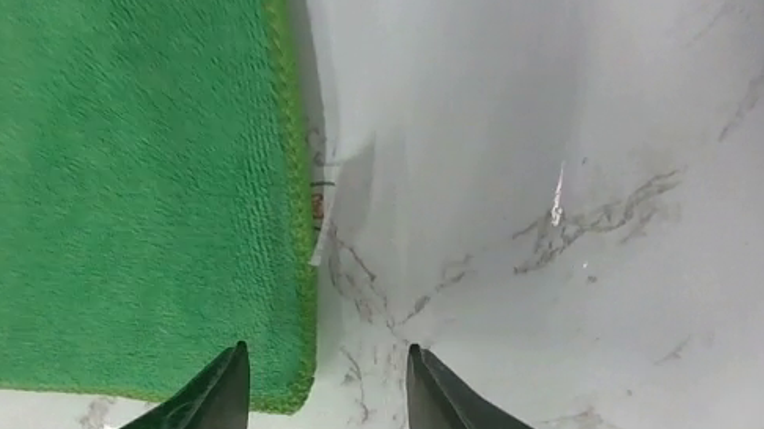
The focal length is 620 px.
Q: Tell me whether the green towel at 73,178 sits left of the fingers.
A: Yep
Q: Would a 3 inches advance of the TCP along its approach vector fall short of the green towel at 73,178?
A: Nope
